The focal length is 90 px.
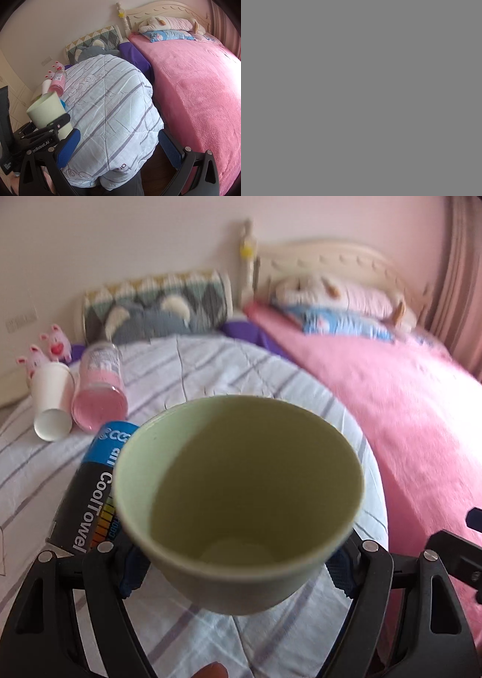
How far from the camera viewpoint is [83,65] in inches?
16.82

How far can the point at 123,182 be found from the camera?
0.665 feet

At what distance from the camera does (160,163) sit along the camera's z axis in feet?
1.54

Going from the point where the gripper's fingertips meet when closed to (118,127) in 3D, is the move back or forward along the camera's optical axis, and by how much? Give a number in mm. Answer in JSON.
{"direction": "forward", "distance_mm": 59}

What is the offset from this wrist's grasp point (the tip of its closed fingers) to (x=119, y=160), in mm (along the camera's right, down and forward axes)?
(0, 77, 30)

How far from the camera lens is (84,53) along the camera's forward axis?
0.84m

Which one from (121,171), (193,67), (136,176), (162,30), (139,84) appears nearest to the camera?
(121,171)

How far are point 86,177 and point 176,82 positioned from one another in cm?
52.7

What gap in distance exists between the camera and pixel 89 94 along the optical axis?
0.895 ft

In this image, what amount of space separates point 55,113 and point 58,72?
319mm

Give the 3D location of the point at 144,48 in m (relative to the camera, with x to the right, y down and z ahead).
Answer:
(0.221, -0.462, 0.672)

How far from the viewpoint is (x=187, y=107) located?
0.32 metres

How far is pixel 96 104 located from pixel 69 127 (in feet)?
0.30

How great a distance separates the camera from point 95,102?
248mm

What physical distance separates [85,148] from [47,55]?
5.207ft

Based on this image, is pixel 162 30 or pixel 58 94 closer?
pixel 58 94

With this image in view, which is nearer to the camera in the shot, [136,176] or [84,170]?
[84,170]

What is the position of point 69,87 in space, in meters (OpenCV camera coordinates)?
(-0.206, -0.068, 0.348)

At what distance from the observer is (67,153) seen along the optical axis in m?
0.07

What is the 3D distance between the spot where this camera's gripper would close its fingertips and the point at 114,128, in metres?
0.06

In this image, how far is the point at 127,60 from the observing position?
61.3cm

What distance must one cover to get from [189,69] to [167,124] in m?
0.37

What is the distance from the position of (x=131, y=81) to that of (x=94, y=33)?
1.03 meters

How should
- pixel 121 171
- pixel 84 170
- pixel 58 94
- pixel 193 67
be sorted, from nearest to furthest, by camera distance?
1. pixel 84 170
2. pixel 121 171
3. pixel 58 94
4. pixel 193 67

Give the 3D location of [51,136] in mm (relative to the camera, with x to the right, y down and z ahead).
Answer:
(-88, 43, 92)

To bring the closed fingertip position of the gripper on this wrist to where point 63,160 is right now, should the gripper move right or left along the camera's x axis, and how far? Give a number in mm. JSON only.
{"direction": "left", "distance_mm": 51}
